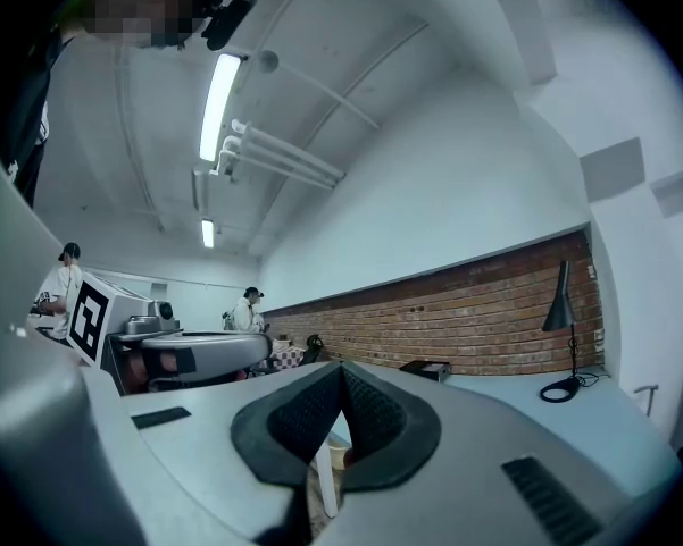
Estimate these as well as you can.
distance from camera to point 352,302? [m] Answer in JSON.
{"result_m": 1.69}
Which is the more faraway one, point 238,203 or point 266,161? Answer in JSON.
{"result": "point 238,203"}
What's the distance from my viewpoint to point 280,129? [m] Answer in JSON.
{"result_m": 1.61}
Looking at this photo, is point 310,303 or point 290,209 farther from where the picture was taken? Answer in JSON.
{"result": "point 290,209"}
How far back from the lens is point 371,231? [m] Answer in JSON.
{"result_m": 1.44}
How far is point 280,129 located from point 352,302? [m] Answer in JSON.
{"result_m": 2.14}
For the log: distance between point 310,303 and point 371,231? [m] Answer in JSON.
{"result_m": 1.41}
